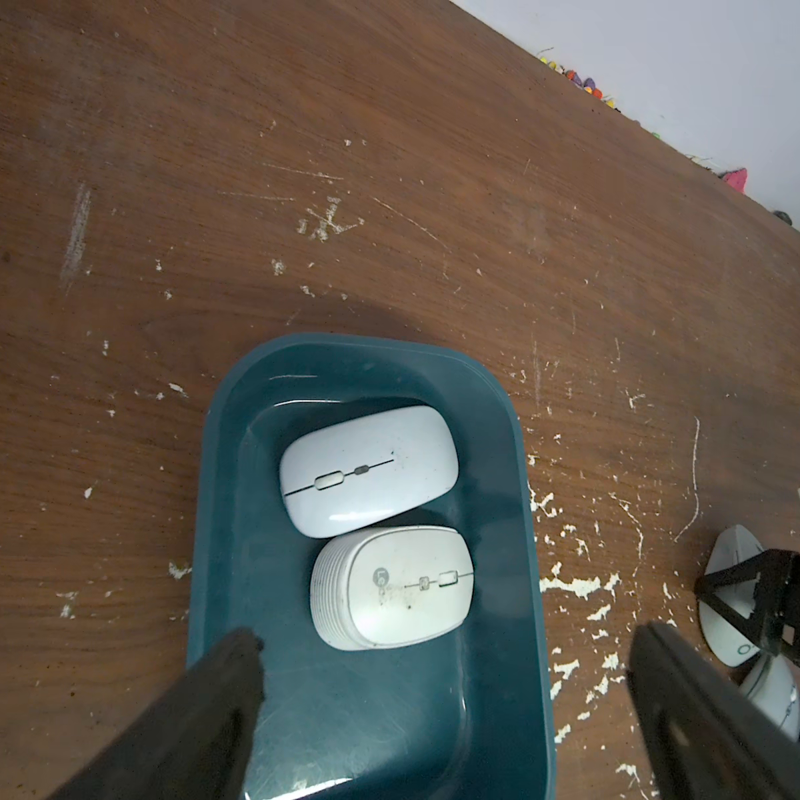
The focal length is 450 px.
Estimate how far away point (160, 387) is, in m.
0.24
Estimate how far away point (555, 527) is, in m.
0.33
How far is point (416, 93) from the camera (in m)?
0.38
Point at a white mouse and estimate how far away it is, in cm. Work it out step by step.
Location: (360, 471)
Opposite edges: (283, 496), (453, 443)
Apparent size = √((453 - 283)² + (496 - 443)²) = 178 px
Real size ≈ 10.5 cm
Depth = focal length × real size / apparent size = 450 × 10.5 / 178 = 26.5 cm
